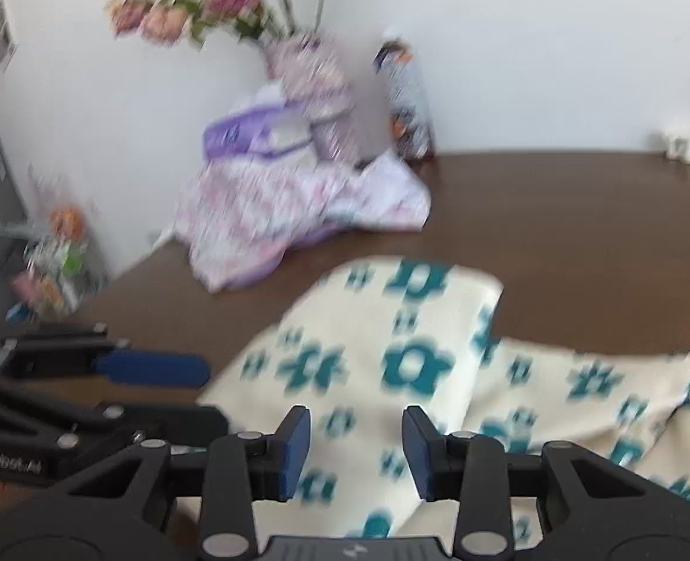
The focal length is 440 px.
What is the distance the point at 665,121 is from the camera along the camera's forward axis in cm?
47.1

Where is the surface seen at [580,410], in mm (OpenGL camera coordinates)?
(108, -59, -176)

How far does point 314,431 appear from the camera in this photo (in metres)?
0.178

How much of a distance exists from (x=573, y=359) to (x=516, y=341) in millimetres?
49

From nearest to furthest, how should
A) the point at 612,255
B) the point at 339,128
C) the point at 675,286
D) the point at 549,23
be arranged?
the point at 675,286 < the point at 612,255 < the point at 549,23 < the point at 339,128

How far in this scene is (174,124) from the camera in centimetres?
106.7

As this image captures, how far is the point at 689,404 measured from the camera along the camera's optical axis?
0.502 feet

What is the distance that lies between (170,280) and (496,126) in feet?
1.706

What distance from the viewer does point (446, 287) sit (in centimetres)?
22.4

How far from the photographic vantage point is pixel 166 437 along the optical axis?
6.69 inches

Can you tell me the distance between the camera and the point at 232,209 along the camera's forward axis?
1.698ft

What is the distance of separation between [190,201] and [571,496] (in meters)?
0.607

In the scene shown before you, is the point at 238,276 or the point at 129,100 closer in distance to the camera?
the point at 238,276

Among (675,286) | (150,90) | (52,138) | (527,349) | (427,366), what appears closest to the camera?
(427,366)

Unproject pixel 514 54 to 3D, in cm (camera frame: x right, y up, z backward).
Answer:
(24.4, 33.6, -55.4)

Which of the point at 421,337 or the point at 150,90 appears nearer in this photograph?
the point at 421,337

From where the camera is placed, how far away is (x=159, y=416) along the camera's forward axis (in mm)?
168

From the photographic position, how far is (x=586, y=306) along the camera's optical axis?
0.871ft

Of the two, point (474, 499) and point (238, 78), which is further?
point (238, 78)

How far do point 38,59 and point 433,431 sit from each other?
80.18 inches

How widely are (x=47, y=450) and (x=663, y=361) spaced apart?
0.268 m

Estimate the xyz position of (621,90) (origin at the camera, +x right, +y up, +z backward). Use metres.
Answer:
(0.384, 0.275, -0.491)

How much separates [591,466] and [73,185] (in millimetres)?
2040
